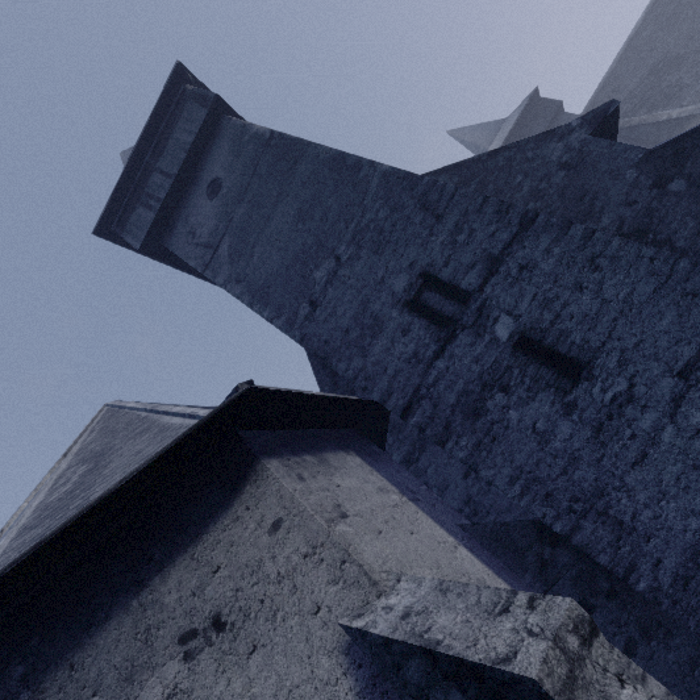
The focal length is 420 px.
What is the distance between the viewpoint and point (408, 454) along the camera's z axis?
8.64 m

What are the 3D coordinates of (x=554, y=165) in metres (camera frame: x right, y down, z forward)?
(3.81, -3.47, 8.03)

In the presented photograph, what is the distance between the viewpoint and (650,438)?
15.6 feet

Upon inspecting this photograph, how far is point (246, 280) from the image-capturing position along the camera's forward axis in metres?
8.11

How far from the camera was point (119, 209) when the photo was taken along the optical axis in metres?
10.0

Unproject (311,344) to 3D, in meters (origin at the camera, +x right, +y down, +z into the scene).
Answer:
(-0.68, -0.11, 7.13)

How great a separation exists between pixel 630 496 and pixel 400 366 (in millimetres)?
3080

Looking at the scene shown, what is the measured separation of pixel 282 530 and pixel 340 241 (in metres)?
4.81

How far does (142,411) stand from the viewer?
6.65 metres

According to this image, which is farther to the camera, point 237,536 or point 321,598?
point 237,536

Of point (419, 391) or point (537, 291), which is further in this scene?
point (419, 391)

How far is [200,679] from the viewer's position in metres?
3.27

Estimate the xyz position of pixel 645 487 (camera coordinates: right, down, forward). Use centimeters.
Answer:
(316, 147, 471)

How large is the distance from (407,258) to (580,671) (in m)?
5.16

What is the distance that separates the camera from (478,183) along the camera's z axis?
8725 millimetres

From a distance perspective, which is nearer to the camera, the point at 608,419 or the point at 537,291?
the point at 608,419

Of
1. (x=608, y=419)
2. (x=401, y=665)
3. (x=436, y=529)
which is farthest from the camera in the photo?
(x=436, y=529)

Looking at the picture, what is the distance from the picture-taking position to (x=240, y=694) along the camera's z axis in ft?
10.5

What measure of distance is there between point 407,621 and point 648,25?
3002 cm

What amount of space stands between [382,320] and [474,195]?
2233mm

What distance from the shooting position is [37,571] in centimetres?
358

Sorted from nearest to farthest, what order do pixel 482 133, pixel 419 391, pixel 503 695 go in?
1. pixel 503 695
2. pixel 419 391
3. pixel 482 133

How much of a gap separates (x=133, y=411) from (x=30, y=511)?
215 centimetres
